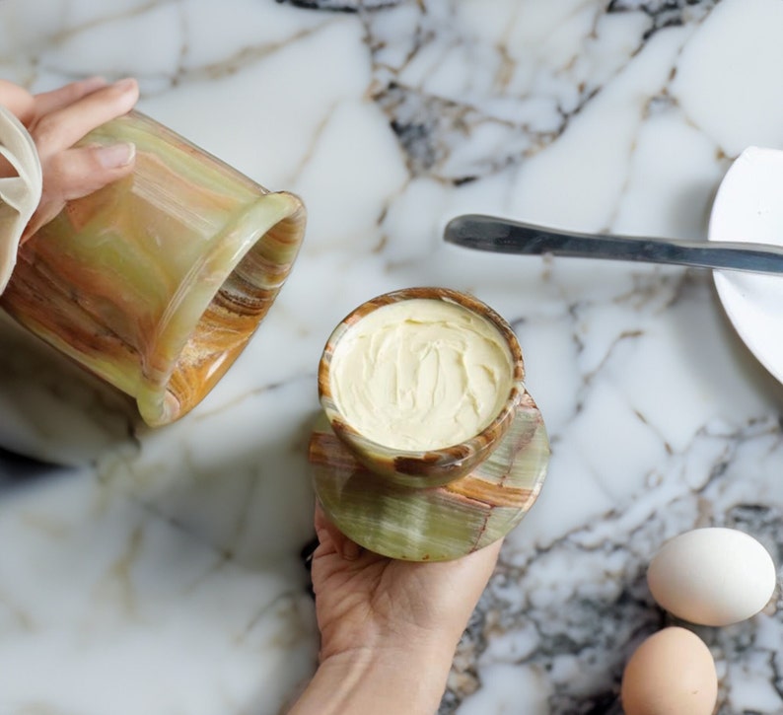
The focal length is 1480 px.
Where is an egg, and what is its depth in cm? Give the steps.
Position in the image: (712, 576)
Endpoints: (647, 577), (776, 576)
Size in pixels = √((776 - 647)² + (577 - 576)²) = 129 px
Actual size ≈ 5.9 cm
Distance = focal length × actual size / size in pixels = 1480 × 5.9 / 129 = 67.7 cm
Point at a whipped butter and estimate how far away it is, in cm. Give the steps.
Position in the image: (420, 375)
Endpoints: (331, 381), (513, 367)
Size in pixels = √((513 - 331)² + (381 - 367)²) = 183 px
Actual size ≈ 7.8 cm
Distance = focal length × actual size / size in pixels = 1480 × 7.8 / 183 = 63.1 cm
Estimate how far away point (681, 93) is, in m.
0.80
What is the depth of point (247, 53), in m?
0.81
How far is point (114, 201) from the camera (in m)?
0.62
